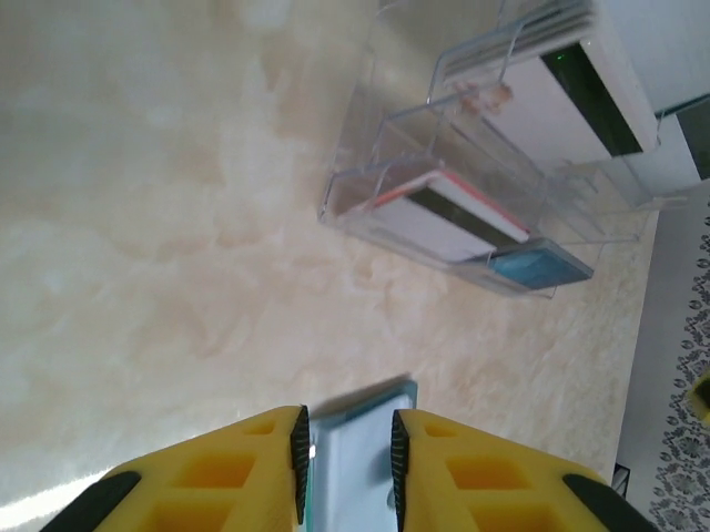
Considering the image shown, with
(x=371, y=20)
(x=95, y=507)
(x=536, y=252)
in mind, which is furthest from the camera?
(x=536, y=252)

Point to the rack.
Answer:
(436,108)

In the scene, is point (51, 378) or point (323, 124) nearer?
point (51, 378)

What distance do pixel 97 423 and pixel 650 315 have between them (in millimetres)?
739

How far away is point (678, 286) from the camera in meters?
0.625

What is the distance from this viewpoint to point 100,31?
0.131 meters

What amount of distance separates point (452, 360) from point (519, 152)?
0.485 feet

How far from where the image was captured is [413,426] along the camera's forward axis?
80 millimetres

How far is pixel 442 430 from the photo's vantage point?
0.257 feet

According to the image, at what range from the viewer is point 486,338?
0.319m

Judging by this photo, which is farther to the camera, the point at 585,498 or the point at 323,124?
the point at 323,124

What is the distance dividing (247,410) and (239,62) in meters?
0.142

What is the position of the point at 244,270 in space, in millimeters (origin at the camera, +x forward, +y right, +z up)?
(178, -42, 0)

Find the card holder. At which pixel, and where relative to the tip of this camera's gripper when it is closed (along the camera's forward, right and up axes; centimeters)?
[359,405], offset (14.0, 0.6, -3.8)

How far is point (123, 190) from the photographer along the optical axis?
0.143 metres

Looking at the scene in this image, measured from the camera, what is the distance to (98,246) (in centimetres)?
14.1

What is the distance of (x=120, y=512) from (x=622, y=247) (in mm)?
563

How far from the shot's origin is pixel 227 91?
0.161 meters

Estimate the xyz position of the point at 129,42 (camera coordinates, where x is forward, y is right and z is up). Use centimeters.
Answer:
(13.7, -6.9, 7.2)
